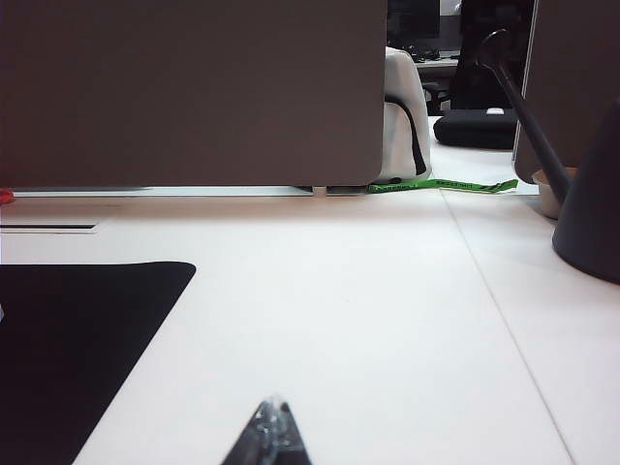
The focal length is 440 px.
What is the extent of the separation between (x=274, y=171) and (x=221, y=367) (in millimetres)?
406

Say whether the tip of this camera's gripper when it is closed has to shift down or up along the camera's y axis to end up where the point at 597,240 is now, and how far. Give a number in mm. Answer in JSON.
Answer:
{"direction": "up", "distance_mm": 27}

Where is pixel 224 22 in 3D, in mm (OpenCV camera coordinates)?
(-128, -292, 621)

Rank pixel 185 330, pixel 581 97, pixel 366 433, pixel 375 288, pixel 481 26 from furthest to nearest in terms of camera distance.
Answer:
pixel 481 26 > pixel 581 97 > pixel 375 288 > pixel 185 330 > pixel 366 433

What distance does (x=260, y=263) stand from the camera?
1.718ft

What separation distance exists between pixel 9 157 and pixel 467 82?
9.986ft

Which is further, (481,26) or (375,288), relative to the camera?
(481,26)

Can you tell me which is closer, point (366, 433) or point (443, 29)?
point (366, 433)

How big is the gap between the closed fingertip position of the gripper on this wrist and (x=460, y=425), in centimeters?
25.2

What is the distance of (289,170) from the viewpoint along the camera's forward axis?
2.325 feet

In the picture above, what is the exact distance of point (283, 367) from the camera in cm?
36.0

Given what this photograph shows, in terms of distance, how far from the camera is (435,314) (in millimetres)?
419

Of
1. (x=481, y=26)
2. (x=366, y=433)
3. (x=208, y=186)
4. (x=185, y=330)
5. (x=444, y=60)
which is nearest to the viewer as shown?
(x=366, y=433)

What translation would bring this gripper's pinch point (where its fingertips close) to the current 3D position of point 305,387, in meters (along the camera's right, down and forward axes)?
(0.001, 0.083, 0.243)

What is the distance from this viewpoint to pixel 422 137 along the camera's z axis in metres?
0.752

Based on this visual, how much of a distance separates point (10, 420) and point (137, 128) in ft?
1.615

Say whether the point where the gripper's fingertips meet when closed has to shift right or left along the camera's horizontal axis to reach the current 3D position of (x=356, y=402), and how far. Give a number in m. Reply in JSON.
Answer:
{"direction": "right", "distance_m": 0.039}

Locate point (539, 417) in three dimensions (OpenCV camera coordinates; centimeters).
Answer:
(15.5, 12.9, 30.7)

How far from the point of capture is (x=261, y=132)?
68.5cm

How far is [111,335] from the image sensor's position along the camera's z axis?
405 mm

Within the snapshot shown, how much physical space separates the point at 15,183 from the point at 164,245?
0.384m

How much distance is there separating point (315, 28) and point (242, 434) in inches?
21.00

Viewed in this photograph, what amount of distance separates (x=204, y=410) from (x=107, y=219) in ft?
1.465

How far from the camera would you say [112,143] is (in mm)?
717

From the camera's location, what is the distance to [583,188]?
484 mm

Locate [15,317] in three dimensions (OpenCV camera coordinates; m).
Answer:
(-0.296, 0.085, 0.436)

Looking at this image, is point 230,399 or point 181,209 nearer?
point 230,399
